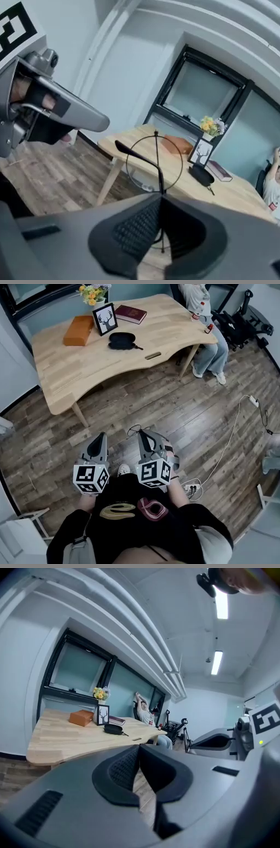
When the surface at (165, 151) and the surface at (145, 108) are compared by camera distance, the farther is the surface at (145, 108).
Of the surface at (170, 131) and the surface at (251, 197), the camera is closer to the surface at (251, 197).
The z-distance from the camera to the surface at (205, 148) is 744 mm.
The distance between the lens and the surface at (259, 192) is 799 mm.
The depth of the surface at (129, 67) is 1171 mm.
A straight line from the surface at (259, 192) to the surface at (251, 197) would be 501 mm long.
